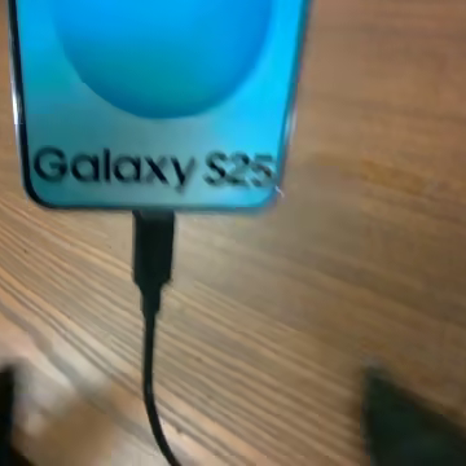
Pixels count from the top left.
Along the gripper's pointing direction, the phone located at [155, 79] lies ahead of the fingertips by 3.6 centimetres.
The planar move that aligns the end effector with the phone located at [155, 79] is 0.8 centimetres to the left and 6.2 centimetres up.
